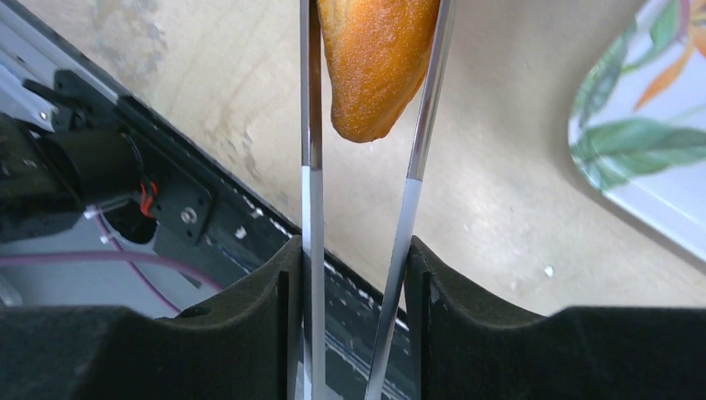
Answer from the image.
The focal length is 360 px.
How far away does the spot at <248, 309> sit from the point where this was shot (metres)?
Approx. 0.075 m
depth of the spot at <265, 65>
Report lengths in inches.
Approx. 10.0 in
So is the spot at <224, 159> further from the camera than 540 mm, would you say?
No
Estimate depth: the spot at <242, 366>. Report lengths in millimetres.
Approx. 67 mm
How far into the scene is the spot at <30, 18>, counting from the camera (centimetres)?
Approx. 33.4 cm
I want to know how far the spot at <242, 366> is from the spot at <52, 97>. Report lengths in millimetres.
Approx. 382 mm
